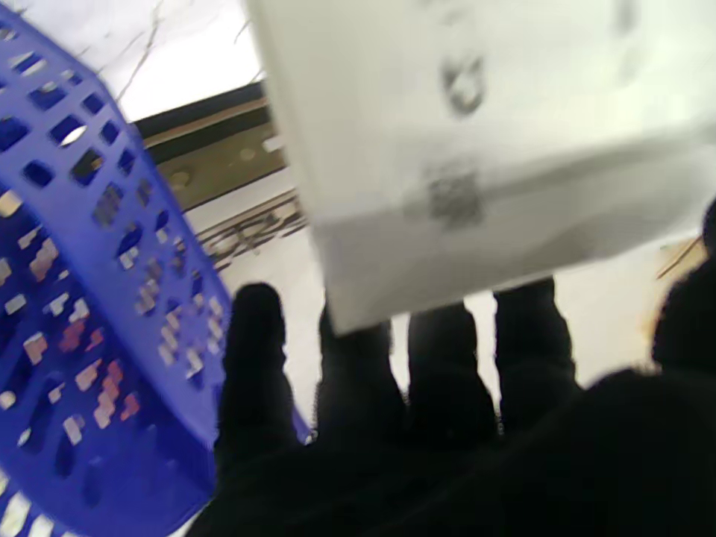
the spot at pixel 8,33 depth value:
214 mm.
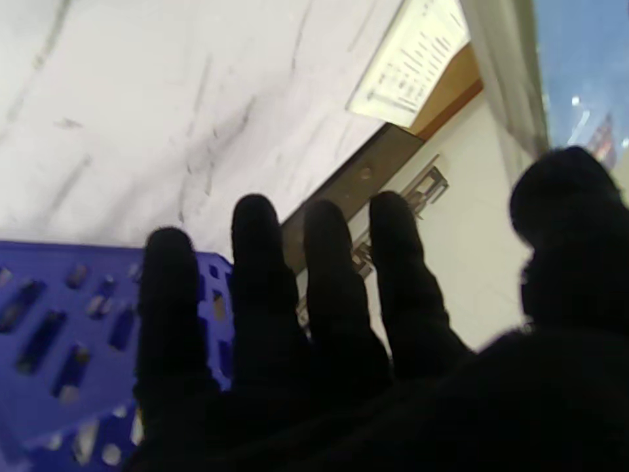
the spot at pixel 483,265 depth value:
535 mm.
